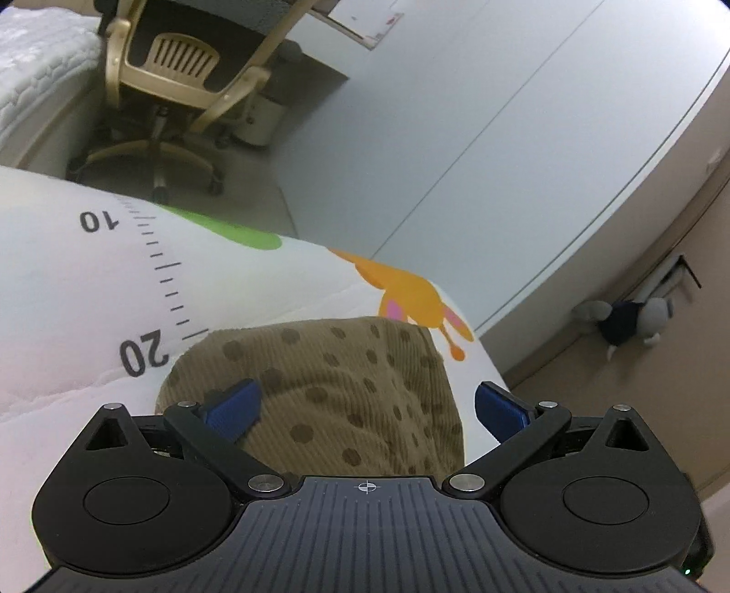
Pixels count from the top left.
Q: Depth ordering question: pixel (345, 154) in front of pixel (126, 308) relative to the camera? True or false?
A: False.
Q: Depth ordering question: pixel (235, 257) in front of pixel (121, 414) relative to the camera? True or false?
A: False.
Q: Depth ordering question: pixel (513, 421) in front of pixel (491, 553) relative to the camera? True or false?
A: False.
Q: How far does pixel (521, 471) lie from the point of view of this shot (centimetres)? Roughly is fine. Tell me briefly.
A: In camera coordinates, pixel (521, 471) has a depth of 6 centimeters.
Q: Could you work out the distance between pixel (235, 257) and pixel (121, 414) (centimetres)? Roughly is fine. Tell me briefly.
A: The straight-line distance between pixel (235, 257) and pixel (121, 414) is 18 centimeters.
Q: What is the direct line distance between pixel (345, 154) and pixel (491, 553) (centimetres)? Roughly is fine. Tell me briefly.
A: The straight-line distance between pixel (345, 154) and pixel (491, 553) is 127 centimeters.
